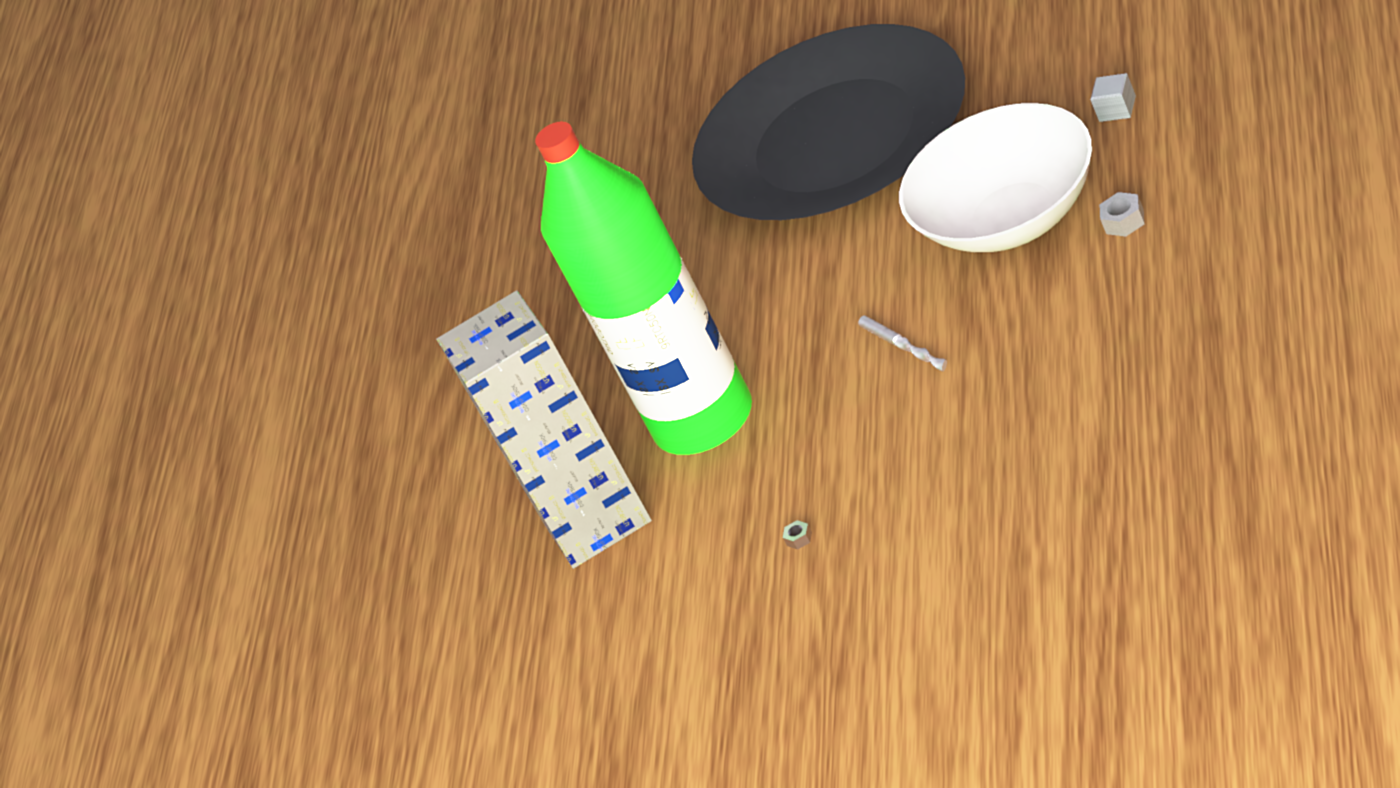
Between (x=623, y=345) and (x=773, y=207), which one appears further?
(x=773, y=207)

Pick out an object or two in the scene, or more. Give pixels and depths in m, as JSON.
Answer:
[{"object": "box", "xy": [544, 428], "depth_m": 2.857}]

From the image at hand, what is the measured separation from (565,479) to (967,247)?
383 millimetres

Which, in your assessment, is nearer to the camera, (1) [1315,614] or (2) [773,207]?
(1) [1315,614]

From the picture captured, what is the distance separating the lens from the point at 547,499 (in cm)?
289.3

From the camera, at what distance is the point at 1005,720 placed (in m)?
2.64

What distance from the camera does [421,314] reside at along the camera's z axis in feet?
10.70

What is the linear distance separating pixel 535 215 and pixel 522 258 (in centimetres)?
5.7

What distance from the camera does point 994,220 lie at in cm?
304.7

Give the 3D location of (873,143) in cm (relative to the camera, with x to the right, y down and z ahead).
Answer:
(15.0, -21.6, 318.4)

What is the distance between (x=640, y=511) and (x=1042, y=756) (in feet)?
1.53

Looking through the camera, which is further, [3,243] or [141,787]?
[3,243]

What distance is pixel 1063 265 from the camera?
297.9 cm

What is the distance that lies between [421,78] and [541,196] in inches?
10.89

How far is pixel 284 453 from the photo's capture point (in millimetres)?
3191

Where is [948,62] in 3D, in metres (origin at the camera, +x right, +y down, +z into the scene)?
(0.216, -0.288, 3.201)

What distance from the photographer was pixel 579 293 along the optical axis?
9.482ft

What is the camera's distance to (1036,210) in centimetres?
303.6
